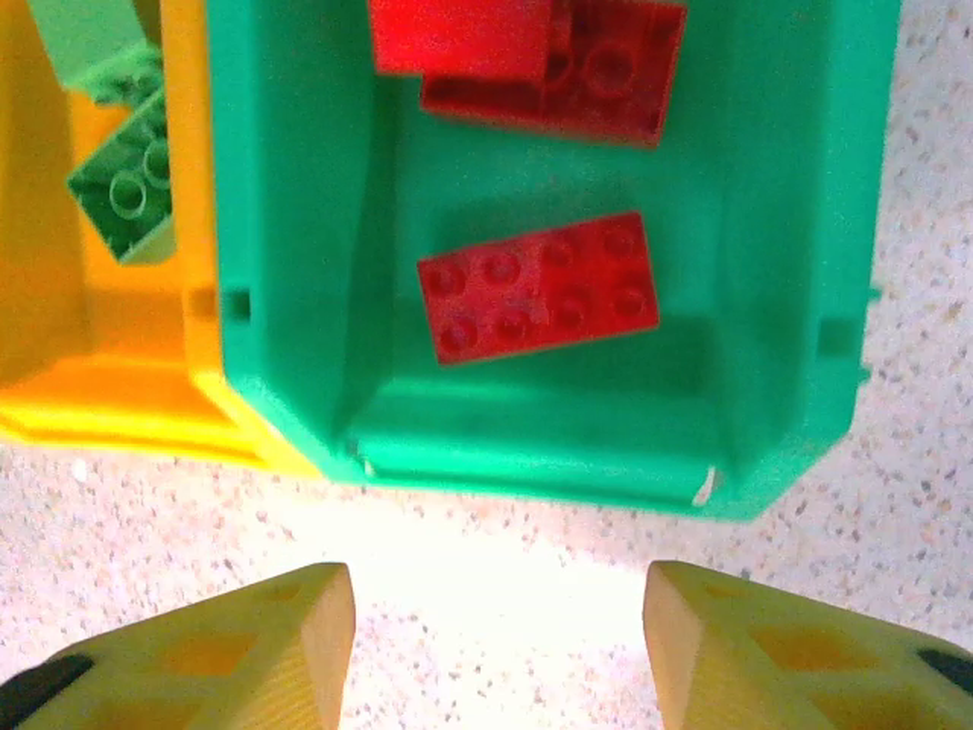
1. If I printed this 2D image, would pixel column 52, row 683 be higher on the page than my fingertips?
no
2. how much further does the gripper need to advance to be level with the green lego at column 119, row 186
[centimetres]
11.8 centimetres
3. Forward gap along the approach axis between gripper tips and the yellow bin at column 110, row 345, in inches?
4.9 inches
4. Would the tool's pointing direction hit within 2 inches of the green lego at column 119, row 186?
no
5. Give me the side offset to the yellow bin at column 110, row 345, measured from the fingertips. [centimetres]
left by 13.8 centimetres
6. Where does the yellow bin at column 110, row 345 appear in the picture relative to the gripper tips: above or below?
above
